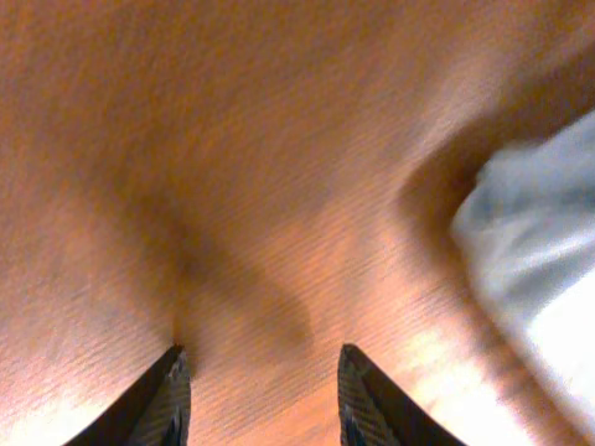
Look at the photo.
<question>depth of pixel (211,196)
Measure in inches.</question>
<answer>3.4 inches.</answer>
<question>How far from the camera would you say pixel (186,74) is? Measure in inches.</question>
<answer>3.1 inches.</answer>
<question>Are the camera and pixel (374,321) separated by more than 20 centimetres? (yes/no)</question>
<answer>No.</answer>
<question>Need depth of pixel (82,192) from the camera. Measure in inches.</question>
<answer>3.1 inches.</answer>
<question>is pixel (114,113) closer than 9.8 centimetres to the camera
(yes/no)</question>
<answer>Yes.</answer>
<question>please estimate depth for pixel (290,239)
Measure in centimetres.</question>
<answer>9.4 centimetres.</answer>
